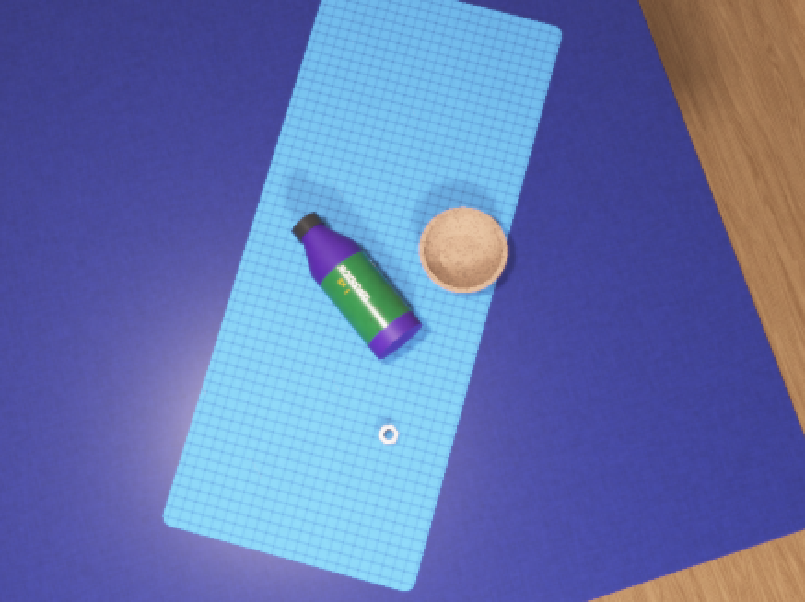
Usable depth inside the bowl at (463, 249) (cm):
1.8
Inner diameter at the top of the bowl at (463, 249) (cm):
7.3
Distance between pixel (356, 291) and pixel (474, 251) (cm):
13.0
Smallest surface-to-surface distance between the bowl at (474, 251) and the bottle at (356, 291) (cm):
3.3
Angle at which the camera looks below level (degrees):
76
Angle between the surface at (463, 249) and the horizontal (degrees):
0
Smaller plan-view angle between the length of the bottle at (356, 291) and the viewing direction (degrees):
41
